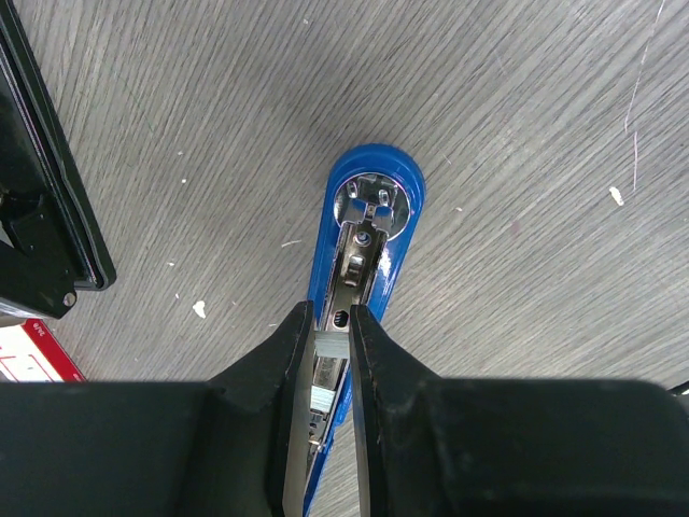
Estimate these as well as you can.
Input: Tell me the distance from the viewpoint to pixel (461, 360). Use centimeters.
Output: 20.1cm
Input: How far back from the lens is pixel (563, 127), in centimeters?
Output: 14.0cm
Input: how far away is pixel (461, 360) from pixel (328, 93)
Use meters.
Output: 0.134m
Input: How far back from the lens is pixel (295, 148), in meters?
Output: 0.159m
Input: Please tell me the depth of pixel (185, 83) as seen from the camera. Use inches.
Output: 6.0in
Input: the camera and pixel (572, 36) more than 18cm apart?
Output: nope
